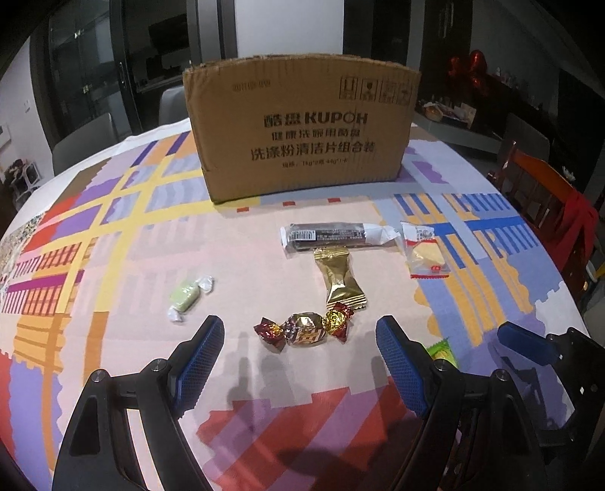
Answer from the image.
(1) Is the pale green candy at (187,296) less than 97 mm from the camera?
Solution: No.
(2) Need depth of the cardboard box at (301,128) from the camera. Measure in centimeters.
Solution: About 19.6 cm.
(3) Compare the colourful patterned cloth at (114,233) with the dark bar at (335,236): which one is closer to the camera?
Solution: The dark bar.
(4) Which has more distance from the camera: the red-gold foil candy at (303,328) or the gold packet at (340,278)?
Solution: The gold packet.
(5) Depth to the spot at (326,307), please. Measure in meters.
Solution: About 0.166 m.
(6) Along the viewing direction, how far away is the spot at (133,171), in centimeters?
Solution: About 33.2 cm.
